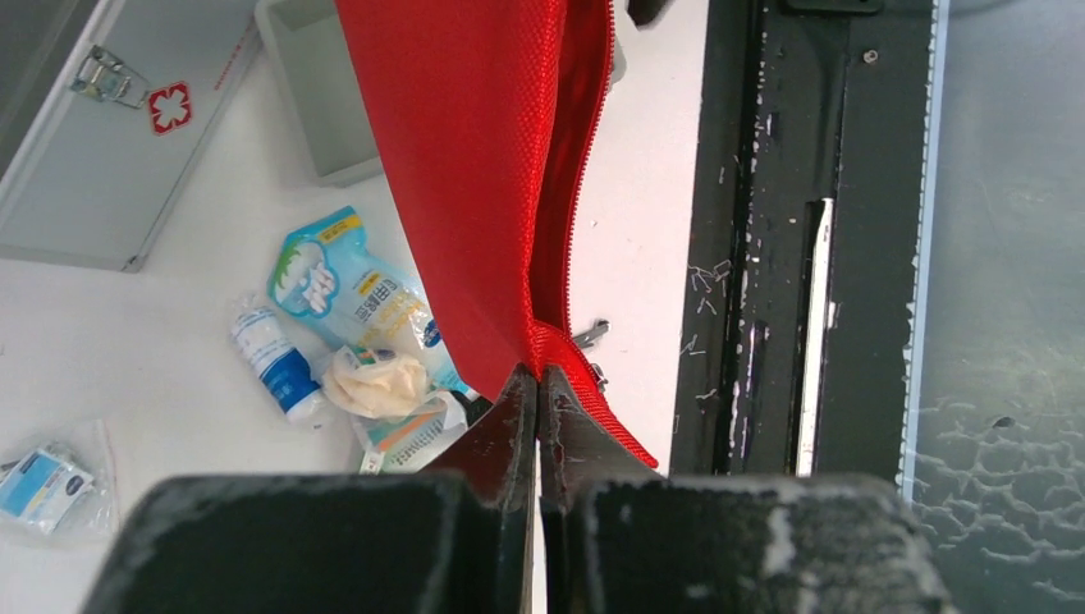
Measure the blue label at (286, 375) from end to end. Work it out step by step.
Actual span ≈ 3.1 cm
Edge pixels: (276, 362), (302, 397)
Span in the image = sqrt((302 - 276)^2 + (397 - 362)^2) = 44 px
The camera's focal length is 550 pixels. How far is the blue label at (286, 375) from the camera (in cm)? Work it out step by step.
Depth = focal length * actual span / span in the image = 550 * 3.1 / 44 = 38.8 cm
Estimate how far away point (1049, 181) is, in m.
0.383
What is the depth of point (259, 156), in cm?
42.1
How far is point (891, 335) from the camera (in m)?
0.385
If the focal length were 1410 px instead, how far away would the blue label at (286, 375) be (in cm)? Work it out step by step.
Depth = focal length * actual span / span in the image = 1410 * 3.1 / 44 = 99.3 cm
